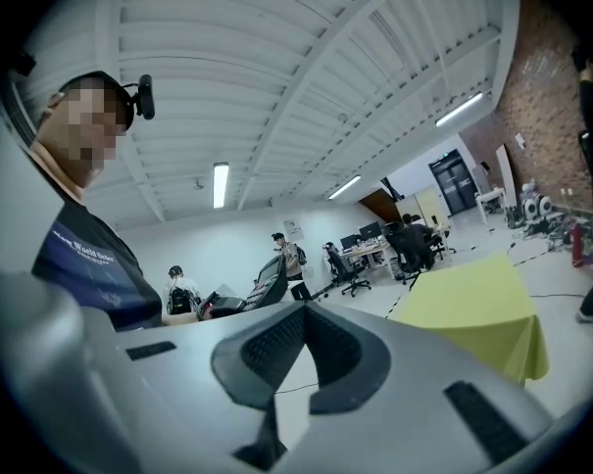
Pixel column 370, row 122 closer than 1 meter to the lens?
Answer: No.
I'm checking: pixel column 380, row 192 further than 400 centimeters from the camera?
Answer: Yes.
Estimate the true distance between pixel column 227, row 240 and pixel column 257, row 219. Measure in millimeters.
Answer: 892 millimeters.
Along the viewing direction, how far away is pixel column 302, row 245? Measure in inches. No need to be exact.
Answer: 154 inches.
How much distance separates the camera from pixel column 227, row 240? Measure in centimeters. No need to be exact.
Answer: 318 centimeters.
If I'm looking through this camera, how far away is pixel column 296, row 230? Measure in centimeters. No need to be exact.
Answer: 397 centimeters.
